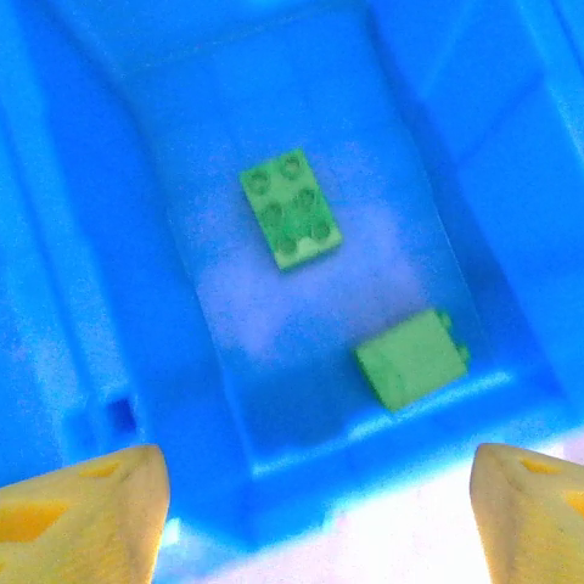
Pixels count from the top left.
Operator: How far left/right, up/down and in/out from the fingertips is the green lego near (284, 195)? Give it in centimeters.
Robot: 1 centimetre to the left, 2 centimetres up, 15 centimetres forward
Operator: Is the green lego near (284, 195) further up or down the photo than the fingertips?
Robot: up
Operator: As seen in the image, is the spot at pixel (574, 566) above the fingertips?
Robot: no
